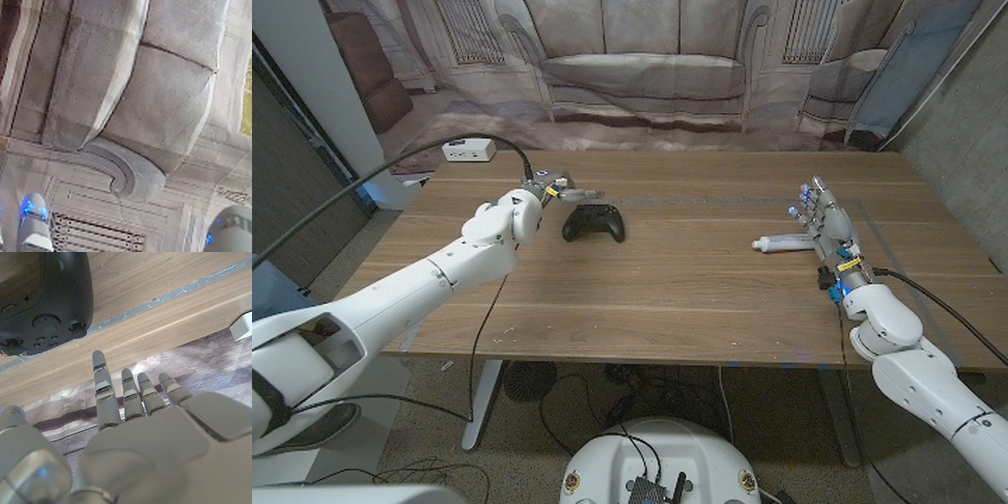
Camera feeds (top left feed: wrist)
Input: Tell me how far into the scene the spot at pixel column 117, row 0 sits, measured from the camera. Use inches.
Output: 24.9
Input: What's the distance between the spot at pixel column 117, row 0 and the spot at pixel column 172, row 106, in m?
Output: 0.184
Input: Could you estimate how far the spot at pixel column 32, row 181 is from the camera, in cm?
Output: 60.9
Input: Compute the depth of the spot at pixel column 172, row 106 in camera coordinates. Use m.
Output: 0.646
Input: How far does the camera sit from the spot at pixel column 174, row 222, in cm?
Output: 71.4
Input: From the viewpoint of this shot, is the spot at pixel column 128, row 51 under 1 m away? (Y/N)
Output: Y
